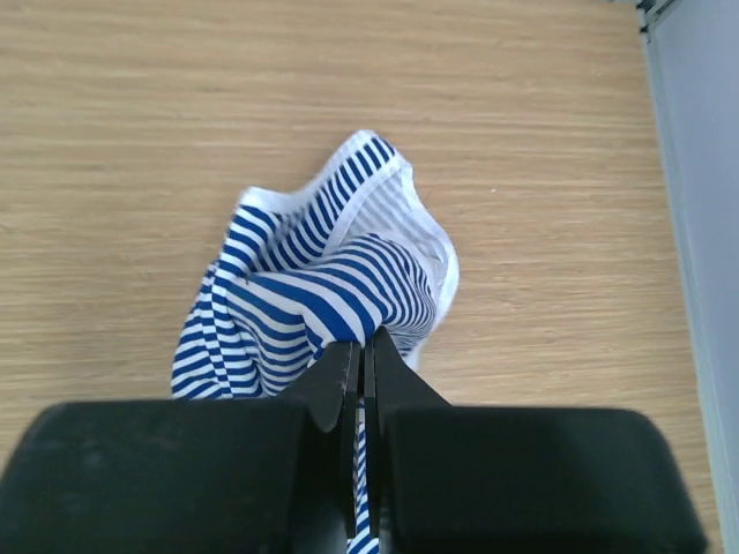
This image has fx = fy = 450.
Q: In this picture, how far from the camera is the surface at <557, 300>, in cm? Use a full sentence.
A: Measured from the camera, the surface at <557, 300> is 40.7 centimetres away.
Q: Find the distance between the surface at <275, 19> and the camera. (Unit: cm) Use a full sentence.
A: In this image, the depth of the surface at <275, 19> is roughly 40.7 centimetres.
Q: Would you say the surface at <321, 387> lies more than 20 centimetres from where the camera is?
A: No.
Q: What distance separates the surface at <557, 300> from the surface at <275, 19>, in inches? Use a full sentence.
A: The distance of the surface at <557, 300> from the surface at <275, 19> is about 14.2 inches.
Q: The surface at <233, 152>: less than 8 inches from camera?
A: No.
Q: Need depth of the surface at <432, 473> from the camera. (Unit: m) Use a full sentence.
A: The z-distance from the camera to the surface at <432, 473> is 0.032 metres.
